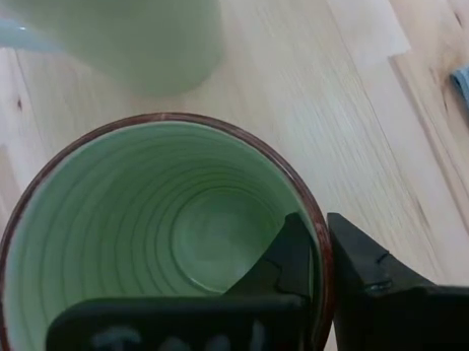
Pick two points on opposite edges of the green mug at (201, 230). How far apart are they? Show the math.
Physical size ≈ 9.0 cm
Endpoints: (6, 232), (327, 230)
Size in the image = sqrt((327 - 6)^2 + (232 - 230)^2) = 321 px
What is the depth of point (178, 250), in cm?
16.0
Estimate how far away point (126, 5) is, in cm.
11.5
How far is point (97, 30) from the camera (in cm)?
12.4
